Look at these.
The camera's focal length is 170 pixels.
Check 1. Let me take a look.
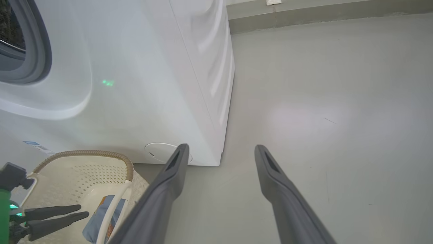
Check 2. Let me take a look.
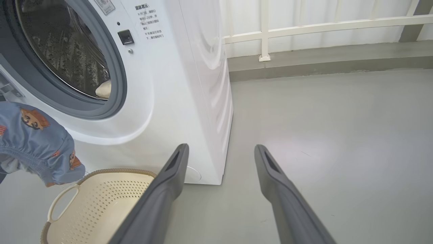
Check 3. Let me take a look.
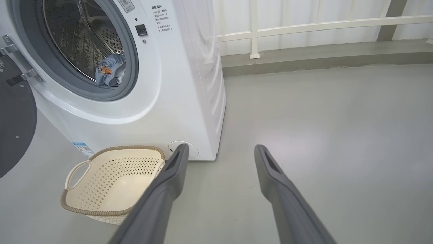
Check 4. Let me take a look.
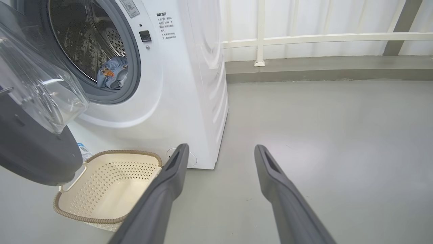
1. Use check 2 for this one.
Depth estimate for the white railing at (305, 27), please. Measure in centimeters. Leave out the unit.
93.8
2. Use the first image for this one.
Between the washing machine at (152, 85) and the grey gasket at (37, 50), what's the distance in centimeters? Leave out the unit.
17.2
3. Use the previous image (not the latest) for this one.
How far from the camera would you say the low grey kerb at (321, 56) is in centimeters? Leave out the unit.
99.7
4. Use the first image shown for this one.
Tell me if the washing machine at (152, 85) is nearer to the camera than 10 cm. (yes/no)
No.
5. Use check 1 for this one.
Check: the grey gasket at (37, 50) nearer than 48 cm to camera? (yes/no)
Yes.
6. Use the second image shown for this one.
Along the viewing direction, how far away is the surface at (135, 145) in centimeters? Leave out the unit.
43.5
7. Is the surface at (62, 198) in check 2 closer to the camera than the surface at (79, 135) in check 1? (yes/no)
No.
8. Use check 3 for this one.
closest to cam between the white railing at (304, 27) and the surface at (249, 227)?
surface at (249, 227)
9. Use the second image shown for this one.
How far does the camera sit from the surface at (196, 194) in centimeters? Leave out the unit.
51.5
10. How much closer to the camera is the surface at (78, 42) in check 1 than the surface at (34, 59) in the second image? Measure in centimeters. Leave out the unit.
20.6
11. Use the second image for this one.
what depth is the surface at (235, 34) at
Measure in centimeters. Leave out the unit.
103.6
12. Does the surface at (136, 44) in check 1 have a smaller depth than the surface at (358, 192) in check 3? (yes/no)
Yes.
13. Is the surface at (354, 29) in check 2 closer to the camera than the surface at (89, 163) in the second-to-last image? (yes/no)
No.
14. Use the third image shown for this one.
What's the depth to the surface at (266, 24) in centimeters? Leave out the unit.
107.8
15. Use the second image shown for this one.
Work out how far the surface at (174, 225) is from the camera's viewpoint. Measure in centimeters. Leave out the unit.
45.3
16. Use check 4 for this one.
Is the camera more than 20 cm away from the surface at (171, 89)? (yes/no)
Yes.
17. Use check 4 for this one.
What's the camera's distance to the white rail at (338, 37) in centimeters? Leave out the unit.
99.0
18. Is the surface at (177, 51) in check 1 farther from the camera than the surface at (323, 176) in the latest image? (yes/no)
No.
